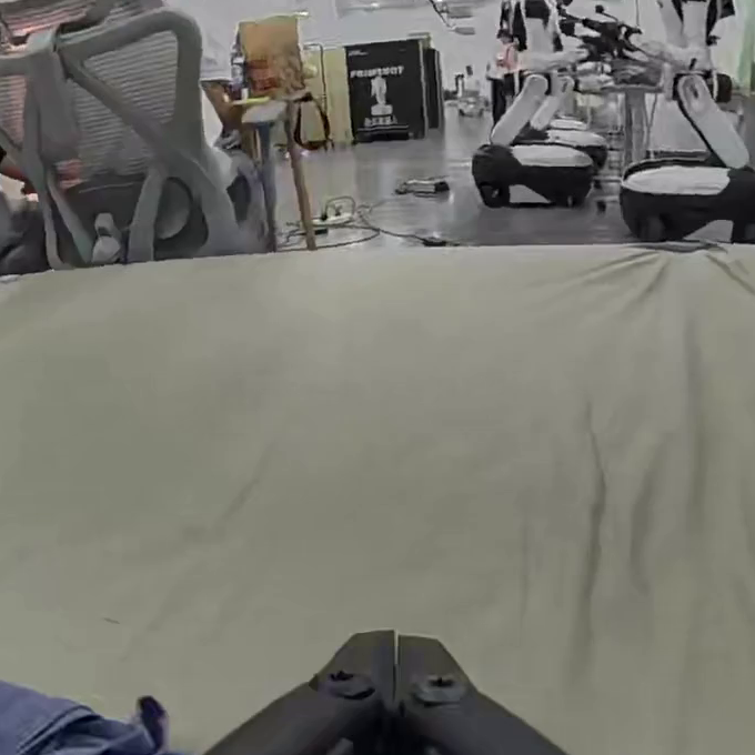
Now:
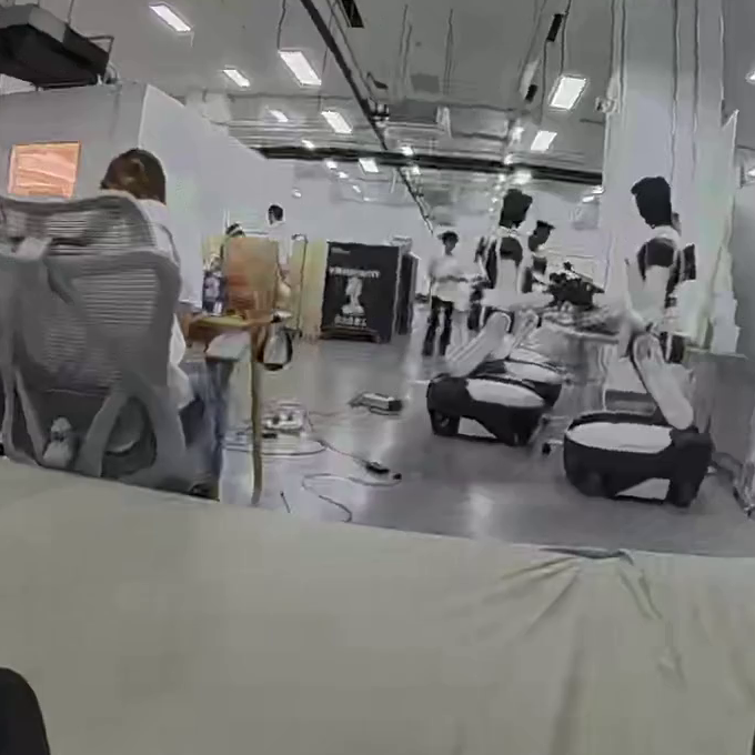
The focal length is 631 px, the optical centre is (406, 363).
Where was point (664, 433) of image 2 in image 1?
[722, 173]
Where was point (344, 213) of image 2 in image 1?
[355, 21]
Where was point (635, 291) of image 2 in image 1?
[673, 30]
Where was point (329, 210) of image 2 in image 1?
[338, 21]
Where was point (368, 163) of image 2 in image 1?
out of view
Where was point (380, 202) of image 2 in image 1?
[389, 6]
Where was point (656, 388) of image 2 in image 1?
[707, 129]
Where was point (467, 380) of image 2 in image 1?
[512, 147]
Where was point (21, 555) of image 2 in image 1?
[82, 332]
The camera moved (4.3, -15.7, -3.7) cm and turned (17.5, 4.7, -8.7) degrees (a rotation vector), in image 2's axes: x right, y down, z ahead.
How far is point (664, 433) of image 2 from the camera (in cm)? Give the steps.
In image 1: (722, 173)
Lens distortion: too large to triangulate
Estimated depth ≈ 279.2 cm
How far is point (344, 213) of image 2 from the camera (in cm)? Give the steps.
In image 1: (355, 21)
Lens distortion: too large to triangulate
Estimated depth ≈ 750.4 cm
